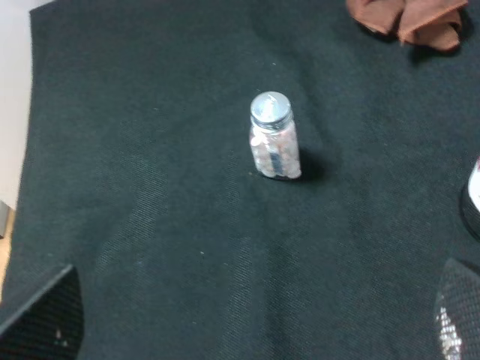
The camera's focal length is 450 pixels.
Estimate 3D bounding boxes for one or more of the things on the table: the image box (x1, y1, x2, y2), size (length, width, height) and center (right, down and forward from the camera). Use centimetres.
- glass salt shaker: [250, 92, 302, 180], [3.9, 3.3, 8.3], [3.0, -3.3, 38.7] cm

